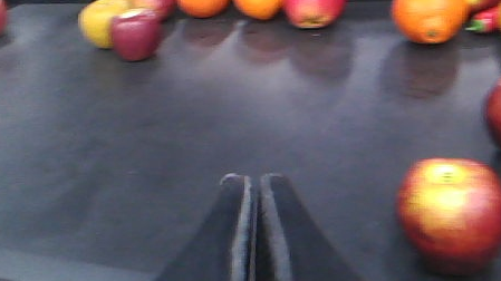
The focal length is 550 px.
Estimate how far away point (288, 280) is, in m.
0.077
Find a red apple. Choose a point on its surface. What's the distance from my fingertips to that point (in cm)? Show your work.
Where the fingertips would meet: at (253, 218), depth: about 12.0 cm
Red apple: at (453, 204), depth: about 37.9 cm
Forward = object depth - fingertip depth = 37.9 - 12.0 = 25.9 cm
Right of the fingertips: about 13.7 cm
Down from the fingertips: about 5.5 cm
Total distance = sqrt(forward^2 + right^2 + down^2) = sqrt(25.9^2 + 13.7^2 + 5.5^2) = 29.8 cm
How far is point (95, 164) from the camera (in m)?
0.608
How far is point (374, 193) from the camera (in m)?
0.506
